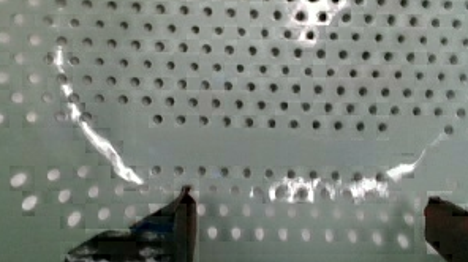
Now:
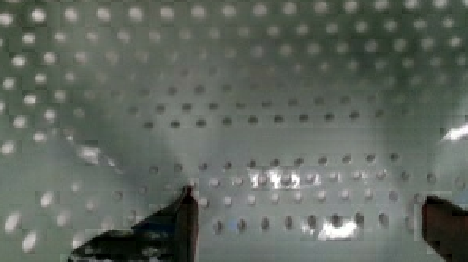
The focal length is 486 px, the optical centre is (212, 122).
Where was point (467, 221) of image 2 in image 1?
on the gripper
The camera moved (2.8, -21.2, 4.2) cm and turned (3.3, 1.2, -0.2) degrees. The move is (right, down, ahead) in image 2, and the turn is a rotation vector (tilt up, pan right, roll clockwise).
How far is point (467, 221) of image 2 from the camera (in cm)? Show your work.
Same point in image 1: it moves with the camera, so can't triangulate
Estimated depth ≈ 14.5 cm
